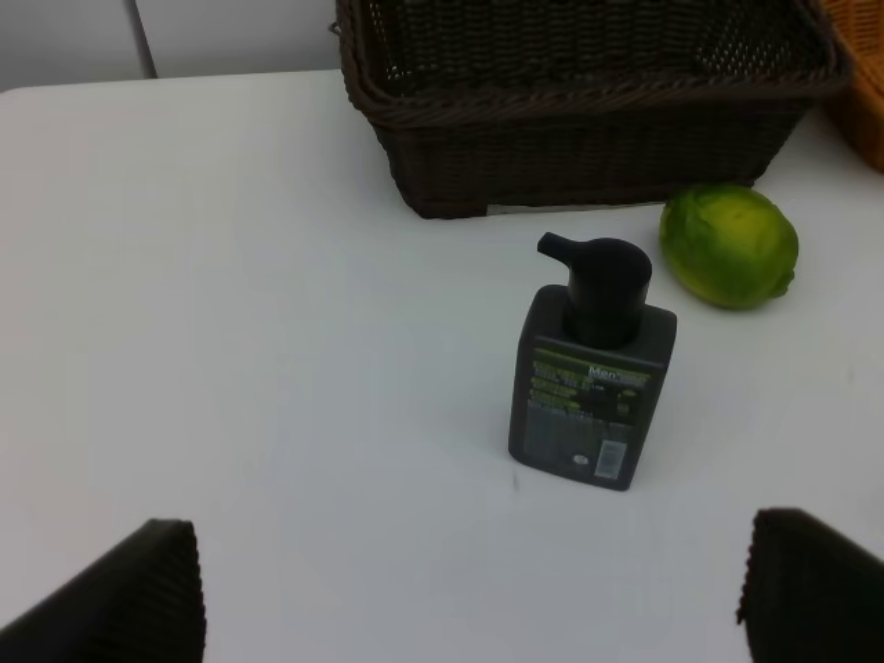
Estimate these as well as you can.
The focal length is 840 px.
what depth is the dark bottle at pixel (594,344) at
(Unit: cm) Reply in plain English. The distance between the lens and the dark bottle at pixel (594,344) is 34.6 cm.
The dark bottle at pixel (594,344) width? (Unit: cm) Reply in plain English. The true width of the dark bottle at pixel (594,344) is 6.1 cm.
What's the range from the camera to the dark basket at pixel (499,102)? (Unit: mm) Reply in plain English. The dark basket at pixel (499,102) is at a depth of 457 mm.
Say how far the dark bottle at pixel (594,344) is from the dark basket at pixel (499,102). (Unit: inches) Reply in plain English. The distance from the dark bottle at pixel (594,344) to the dark basket at pixel (499,102) is 6.9 in.
